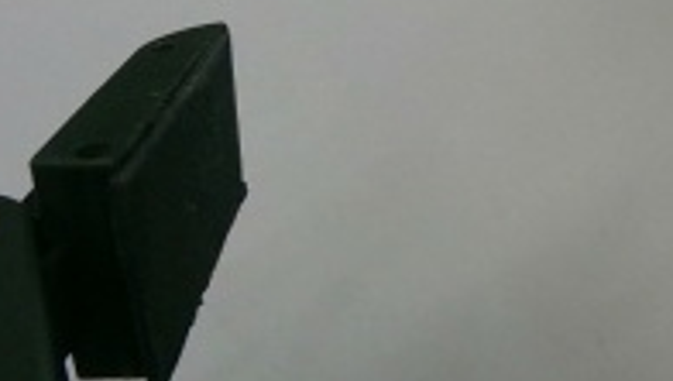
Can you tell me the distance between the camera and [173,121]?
0.283ft

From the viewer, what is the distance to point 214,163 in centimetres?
10.0

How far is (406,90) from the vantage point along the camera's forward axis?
21.7 centimetres

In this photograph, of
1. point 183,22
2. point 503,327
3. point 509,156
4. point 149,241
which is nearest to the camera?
point 149,241

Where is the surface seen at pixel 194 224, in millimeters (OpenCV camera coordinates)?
(-17, 4, 93)

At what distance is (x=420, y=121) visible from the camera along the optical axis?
209 millimetres

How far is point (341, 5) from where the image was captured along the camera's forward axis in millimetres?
245

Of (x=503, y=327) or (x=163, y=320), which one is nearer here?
(x=163, y=320)

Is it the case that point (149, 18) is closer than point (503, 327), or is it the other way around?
point (503, 327)

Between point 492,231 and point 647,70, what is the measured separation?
0.073 metres

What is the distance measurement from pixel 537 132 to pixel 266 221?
0.077 meters

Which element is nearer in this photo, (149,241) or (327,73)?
(149,241)

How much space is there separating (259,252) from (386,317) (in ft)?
0.122

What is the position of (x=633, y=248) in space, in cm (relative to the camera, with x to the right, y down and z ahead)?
(7.1, 1.4, 17.5)

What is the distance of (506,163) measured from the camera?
0.642 ft

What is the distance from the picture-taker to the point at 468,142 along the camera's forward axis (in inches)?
7.94

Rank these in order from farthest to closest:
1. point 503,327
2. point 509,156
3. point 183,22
1. point 183,22
2. point 509,156
3. point 503,327

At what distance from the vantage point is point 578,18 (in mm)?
225

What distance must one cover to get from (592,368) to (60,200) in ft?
0.401

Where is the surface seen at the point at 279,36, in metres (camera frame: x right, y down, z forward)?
(-0.018, -0.050, 0.239)

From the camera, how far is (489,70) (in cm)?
21.7

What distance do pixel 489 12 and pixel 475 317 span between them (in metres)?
0.107
